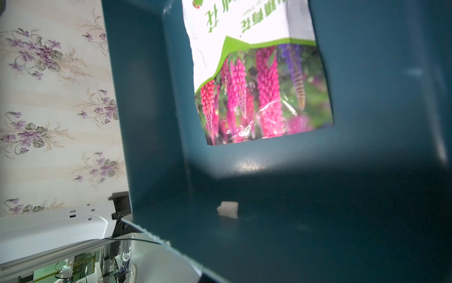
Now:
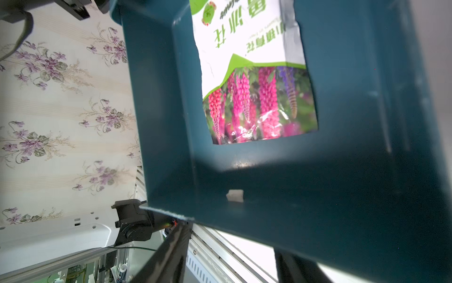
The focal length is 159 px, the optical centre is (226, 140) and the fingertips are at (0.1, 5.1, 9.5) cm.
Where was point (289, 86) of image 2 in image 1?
[294, 69]
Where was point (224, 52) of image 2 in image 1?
[216, 36]
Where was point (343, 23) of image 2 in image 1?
out of view
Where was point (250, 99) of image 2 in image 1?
[247, 89]
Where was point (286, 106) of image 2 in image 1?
[290, 95]
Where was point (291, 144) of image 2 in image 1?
[298, 144]
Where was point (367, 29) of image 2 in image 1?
out of view
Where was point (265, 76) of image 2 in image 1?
[264, 59]
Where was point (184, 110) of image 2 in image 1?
[177, 108]
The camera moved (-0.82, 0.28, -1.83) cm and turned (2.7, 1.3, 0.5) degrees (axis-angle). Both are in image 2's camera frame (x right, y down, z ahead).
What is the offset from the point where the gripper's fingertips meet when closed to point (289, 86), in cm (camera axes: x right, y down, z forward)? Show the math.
In image 1: (294, 69)
Lens distortion: small
Without the rotation = (294, 69) rotated by (-2.7, -1.3, -0.5) degrees = (288, 78)
Disparity in y = 78 - 86 = -8 px, too small to triangulate
Depth by eye ≈ 10.8 cm
Right of the camera ≈ 4.3 cm
Down from the camera ≈ -3.5 cm
Offset = (right, down, depth) - fingertips = (4.3, -3.5, 10.8) - (0.1, 5.1, 9.5) = (4.2, -8.6, 1.3) cm
If I closed now, would that point be between the fingertips? no
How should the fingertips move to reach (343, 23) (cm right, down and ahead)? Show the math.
In image 1: out of view, so can't triangulate
Depth by eye ≈ 9.2 cm
Right of the camera ≈ 6.8 cm
Down from the camera ≈ -6.4 cm
Offset = (right, down, depth) - fingertips = (6.8, -6.4, 9.2) - (0.1, 5.1, 9.5) = (6.7, -11.5, -0.3) cm
If I closed now, would that point be between the fingertips? no
